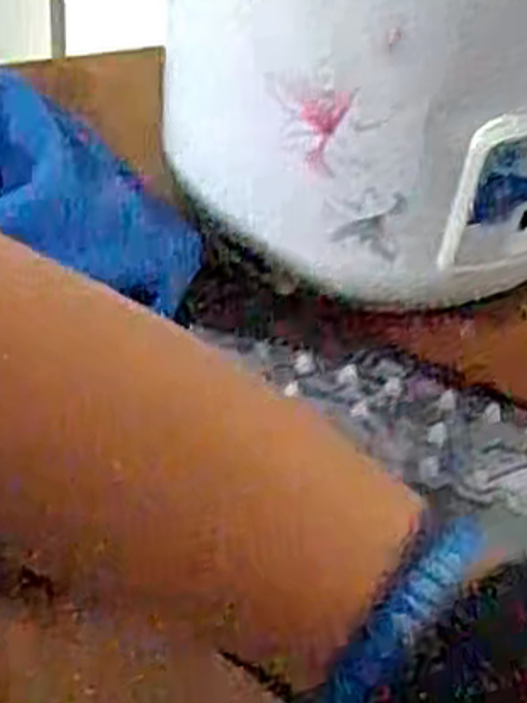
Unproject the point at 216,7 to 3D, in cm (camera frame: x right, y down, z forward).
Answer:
(-1.9, -13.5, 47.1)

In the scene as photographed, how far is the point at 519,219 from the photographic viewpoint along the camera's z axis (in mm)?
480

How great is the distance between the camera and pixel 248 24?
458mm

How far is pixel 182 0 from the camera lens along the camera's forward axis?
1.583ft

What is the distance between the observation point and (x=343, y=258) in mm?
489

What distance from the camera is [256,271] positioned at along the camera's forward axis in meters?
0.518

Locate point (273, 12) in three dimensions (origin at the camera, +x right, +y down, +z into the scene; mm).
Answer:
(4, -127, 447)

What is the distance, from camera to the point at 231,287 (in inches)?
20.76

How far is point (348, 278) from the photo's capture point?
1.641 feet

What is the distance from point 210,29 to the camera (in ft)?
1.577

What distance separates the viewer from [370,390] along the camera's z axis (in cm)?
47.7

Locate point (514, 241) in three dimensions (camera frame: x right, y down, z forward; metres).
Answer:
(0.105, -0.046, 0.496)

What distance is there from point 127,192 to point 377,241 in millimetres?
115
